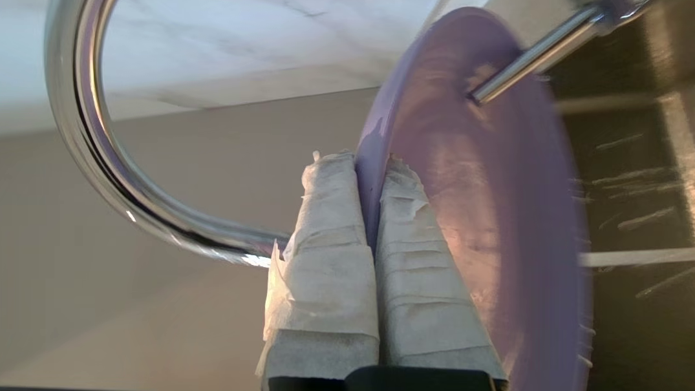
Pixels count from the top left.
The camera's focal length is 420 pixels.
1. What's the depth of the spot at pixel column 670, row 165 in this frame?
Looks like 472 millimetres.
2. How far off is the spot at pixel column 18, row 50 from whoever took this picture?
The depth is 356 millimetres.
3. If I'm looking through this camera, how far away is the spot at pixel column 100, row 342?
About 510 millimetres.
